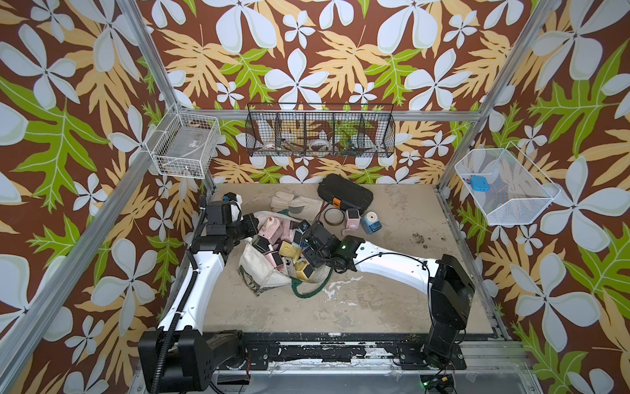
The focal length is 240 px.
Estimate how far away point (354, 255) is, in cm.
57.4
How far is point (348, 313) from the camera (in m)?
0.85
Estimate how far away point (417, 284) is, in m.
0.50
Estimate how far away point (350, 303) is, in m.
0.87
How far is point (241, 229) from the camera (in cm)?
69.5
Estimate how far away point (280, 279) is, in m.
0.78
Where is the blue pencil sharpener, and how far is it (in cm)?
(371, 223), 100.7 cm
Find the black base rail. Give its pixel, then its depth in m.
(341, 351), 0.775 m
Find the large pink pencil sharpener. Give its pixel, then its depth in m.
(270, 229), 0.845 m
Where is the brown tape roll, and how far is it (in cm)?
(333, 216), 109.2 cm
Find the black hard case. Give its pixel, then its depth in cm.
(357, 198), 109.5 cm
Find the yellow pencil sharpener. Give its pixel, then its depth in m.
(286, 248), 0.876 m
